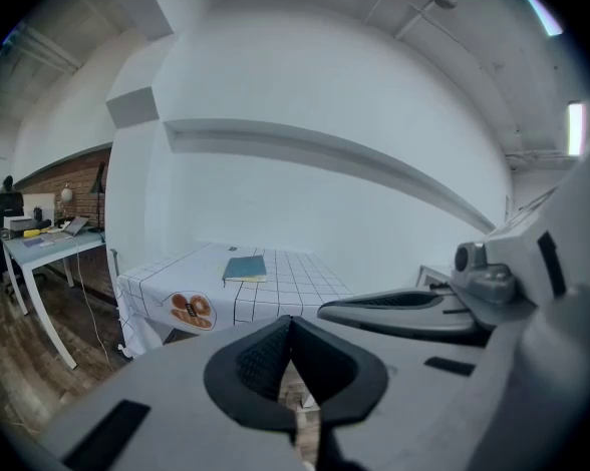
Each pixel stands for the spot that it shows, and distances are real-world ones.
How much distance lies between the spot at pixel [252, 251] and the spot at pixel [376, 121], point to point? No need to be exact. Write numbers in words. One hundred thirteen centimetres.
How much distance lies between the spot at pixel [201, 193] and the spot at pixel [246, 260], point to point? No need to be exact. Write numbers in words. Fifty-seven centimetres.
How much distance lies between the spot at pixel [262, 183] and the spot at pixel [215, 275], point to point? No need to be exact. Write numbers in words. Sixty-two centimetres.
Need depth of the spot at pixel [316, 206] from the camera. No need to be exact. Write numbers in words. Ninety-seven centimetres.
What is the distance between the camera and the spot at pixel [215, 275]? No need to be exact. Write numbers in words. Forty-eight centimetres.
